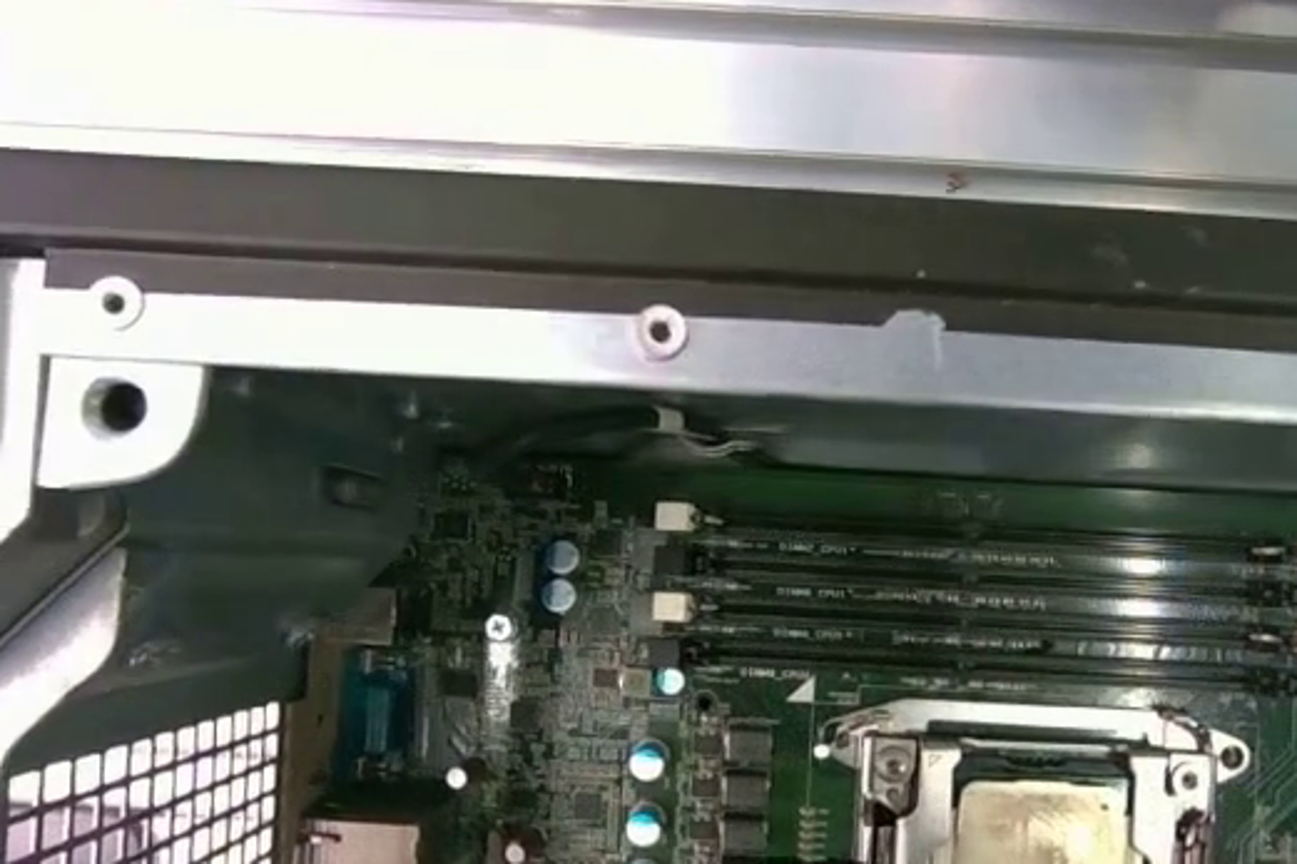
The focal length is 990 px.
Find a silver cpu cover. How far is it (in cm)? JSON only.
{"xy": [1031, 837], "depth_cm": 22.6}
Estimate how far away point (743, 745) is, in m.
0.230
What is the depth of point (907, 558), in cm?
23.5
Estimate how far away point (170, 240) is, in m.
0.089
